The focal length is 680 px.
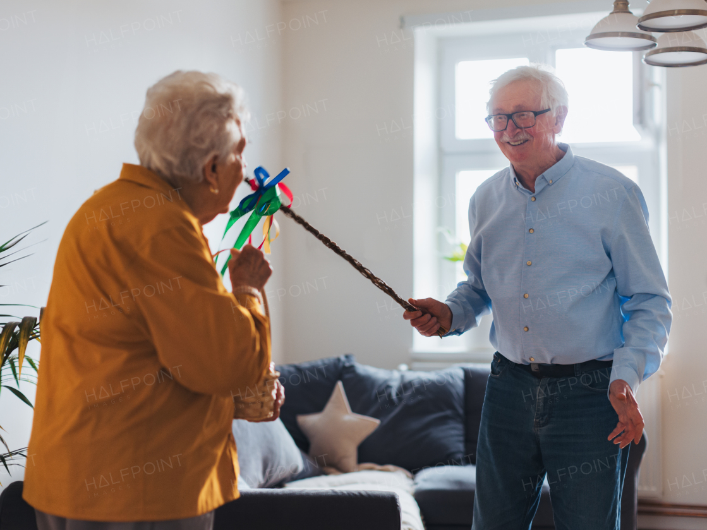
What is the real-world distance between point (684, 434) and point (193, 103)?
317 cm

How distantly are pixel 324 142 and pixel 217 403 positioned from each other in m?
2.91

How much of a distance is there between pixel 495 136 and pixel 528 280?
0.38m

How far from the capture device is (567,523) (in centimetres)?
154

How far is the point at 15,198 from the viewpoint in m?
2.06

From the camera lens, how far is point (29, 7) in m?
2.11

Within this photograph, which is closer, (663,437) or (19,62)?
(19,62)

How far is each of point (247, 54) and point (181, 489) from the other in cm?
289

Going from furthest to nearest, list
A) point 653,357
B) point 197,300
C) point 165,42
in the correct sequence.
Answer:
1. point 165,42
2. point 653,357
3. point 197,300

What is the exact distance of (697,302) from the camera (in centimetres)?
335

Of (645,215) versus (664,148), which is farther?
(664,148)

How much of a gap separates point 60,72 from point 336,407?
1.81 metres

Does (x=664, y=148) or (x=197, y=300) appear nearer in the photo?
(x=197, y=300)

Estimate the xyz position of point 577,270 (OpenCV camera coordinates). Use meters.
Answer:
(0.52, 0.01, 1.57)

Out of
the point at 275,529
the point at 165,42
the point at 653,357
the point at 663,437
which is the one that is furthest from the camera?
the point at 663,437

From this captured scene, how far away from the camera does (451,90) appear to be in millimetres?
4021

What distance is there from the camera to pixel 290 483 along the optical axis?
283 cm

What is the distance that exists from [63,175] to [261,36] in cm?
181

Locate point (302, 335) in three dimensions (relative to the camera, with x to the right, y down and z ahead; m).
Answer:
(-0.30, 0.41, 3.98)

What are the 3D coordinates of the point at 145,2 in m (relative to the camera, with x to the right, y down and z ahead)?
(-0.83, -1.04, 2.73)

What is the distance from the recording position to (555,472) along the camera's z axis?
152cm

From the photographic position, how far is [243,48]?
3539 millimetres

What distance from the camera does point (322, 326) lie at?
3932 mm
